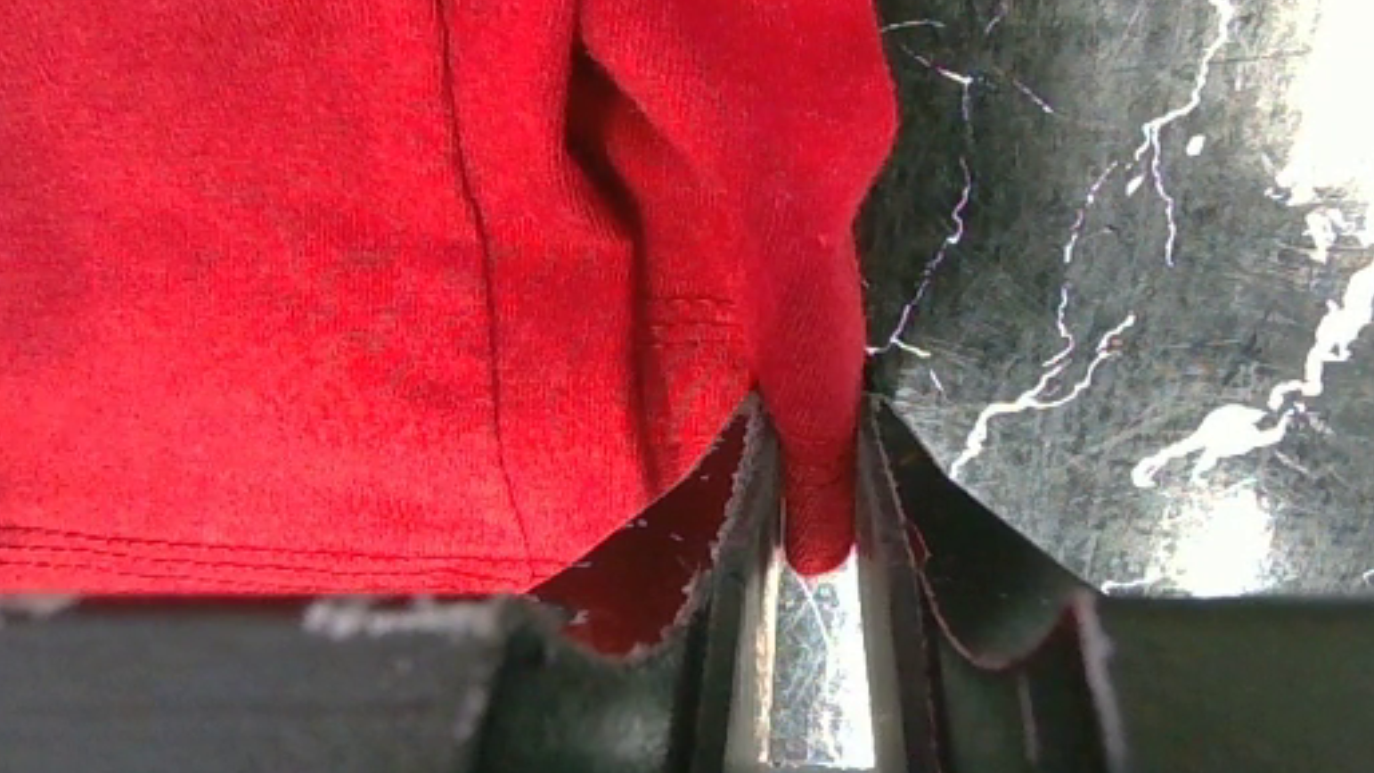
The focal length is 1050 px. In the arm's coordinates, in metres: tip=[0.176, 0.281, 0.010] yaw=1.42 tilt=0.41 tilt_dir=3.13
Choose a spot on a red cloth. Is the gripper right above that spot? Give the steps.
Red cloth: at (429, 119)
Going straight down, the gripper lands at: (816, 420)
Error right in the image ≈ -0.044 m
Error up in the image ≈ 0.047 m
Image right, in the arm's axes = (cos(yaw), sin(yaw)) = (cos(1.42), sin(1.42)) = (0.150, 0.989)
Image up, in the arm's axes = (-sin(yaw), cos(yaw)) = (-0.989, 0.150)
Move = error right · image right + error up · image up = -0.044 · (0.150, 0.989) + 0.047 · (-0.989, 0.150) = (-0.053, -0.036) m
Goal = tip + move = (0.176, 0.281) + (-0.053, -0.036) = (0.123, 0.245) m
Length of the move = √((-0.053)² + (-0.036)²) = 0.064 m
Lined up (within 0.02 m)? 0.064 ≥ 0.02, so no
